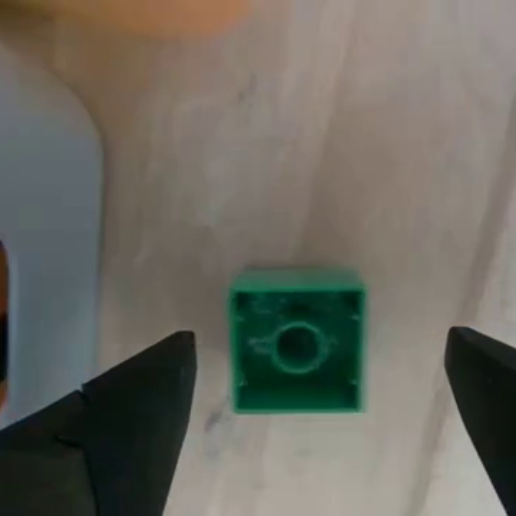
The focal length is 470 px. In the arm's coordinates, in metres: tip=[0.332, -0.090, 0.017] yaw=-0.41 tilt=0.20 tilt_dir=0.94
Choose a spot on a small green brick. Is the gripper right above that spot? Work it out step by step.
Small green brick: at (297, 344)
Going straight down, the gripper lands at: (316, 342)
Gap right in the image ≈ -0.004 m
Gap up in the image ≈ -0.002 m
Image right, in the arm's axes = (cos(yaw), sin(yaw)) = (cos(-0.41), sin(-0.41)) = (0.917, -0.399)
Image up, in the arm's axes = (-sin(yaw), cos(yaw)) = (0.399, 0.917)
Move = gap right × image right + gap up × image up = -0.004 × (0.917, -0.399) + (-0.002) × (0.399, 0.917) = (-0.004, 0.000) m
New position = tip + move = (0.332, -0.090) + (-0.004, 0.000) = (0.328, -0.090) m
Length of the move = √((-0.004)² + 0.000²) = 0.004 m
Lined up (within 0.02 m)? 0.004 < 0.02, so yes
